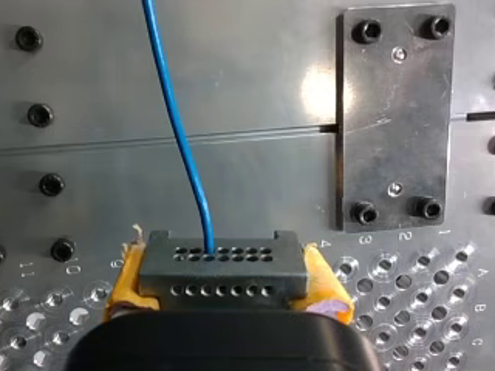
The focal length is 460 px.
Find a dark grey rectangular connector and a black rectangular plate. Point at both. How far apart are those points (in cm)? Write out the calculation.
Dark grey rectangular connector: pixel (223, 266), depth ≈ 11.2 cm
Black rectangular plate: pixel (392, 116), depth ≈ 20.9 cm
Difference in the image plane ≈ 9.4 cm
Depth difference = 20.9 - 11.2 = 9.7 cm
Total distance = sqrt(difference in the image plane^2 + depth difference^2) = sqrt(9.4^2 + 9.7^2) = 13.5 cm
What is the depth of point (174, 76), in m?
0.199
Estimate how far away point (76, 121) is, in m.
0.200
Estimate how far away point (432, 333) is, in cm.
24.5
